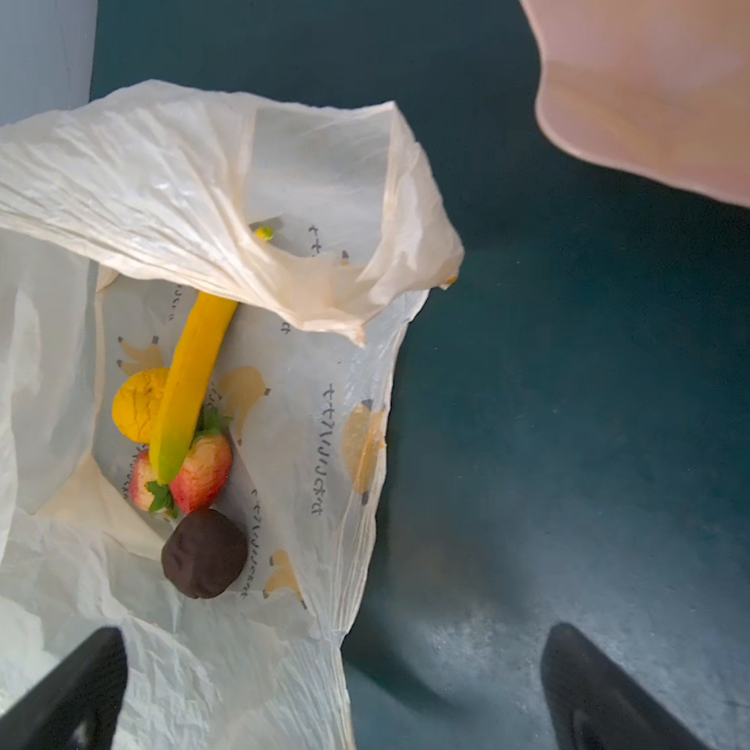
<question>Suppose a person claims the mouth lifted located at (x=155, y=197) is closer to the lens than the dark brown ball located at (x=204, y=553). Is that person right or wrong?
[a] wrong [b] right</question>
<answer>b</answer>
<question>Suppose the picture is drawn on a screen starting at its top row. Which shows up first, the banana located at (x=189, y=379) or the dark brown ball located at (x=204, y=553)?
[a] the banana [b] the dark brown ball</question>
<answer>a</answer>
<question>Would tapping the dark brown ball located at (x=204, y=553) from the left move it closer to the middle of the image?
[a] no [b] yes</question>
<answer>b</answer>
